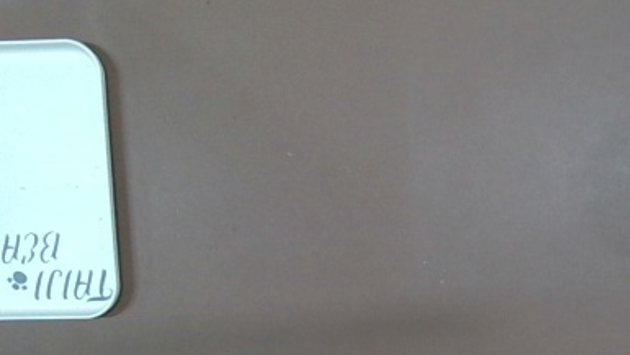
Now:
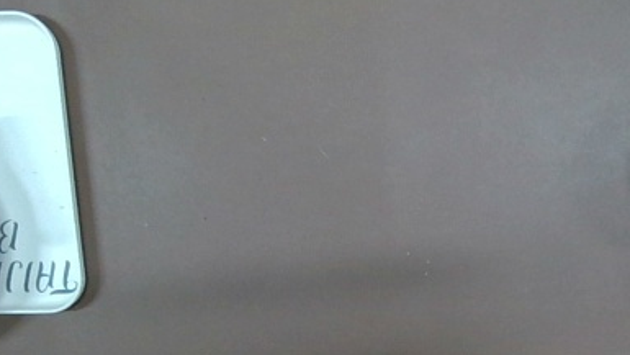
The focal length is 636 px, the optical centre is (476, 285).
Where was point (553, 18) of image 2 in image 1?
[562, 40]
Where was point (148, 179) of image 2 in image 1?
[181, 192]
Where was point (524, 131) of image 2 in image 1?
[535, 145]
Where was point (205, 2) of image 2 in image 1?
[238, 29]
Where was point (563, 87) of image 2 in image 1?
[572, 104]
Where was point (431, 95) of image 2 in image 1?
[447, 112]
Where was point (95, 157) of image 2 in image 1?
[133, 172]
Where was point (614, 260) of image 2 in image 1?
[623, 268]
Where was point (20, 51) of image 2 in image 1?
[68, 75]
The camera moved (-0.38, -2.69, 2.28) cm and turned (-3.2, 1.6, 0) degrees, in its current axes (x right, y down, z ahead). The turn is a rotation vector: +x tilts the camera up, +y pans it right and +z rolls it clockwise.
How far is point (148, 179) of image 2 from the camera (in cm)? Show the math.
In image 1: (181, 192)
Lens distortion: small
With the camera's turn undone = (181, 192) rotated by (3.2, -1.6, 0) degrees = (156, 154)
Disparity in y = 154 − 179 = -25 px
Pixels from centre = 154 − 285 = -131 px
Depth = (focal length × move down − pixels from centre × move ahead) ÷ disparity = (636 × (-2.69) − (-131) × 2.28) ÷ (-25) = (-1710.84 − (-298.68)) ÷ (-25) = -1412.16 ÷ (-25) = 56.5 cm
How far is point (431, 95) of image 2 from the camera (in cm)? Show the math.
In image 1: (447, 112)
Lens distortion: small
With the camera's turn undone = (447, 112) rotated by (3.2, -1.6, 0) degrees = (429, 73)
Disparity in y = 73 − 95 = -22 px
Pixels from centre = 73 − 285 = -212 px
Depth = (focal length × move down − pixels from centre × move ahead) ÷ disparity = (636 × (-2.69) − (-212) × 2.28) ÷ (-22) = (-1710.84 − (-483.36)) ÷ (-22) = -1227.48 ÷ (-22) = 55.8 cm
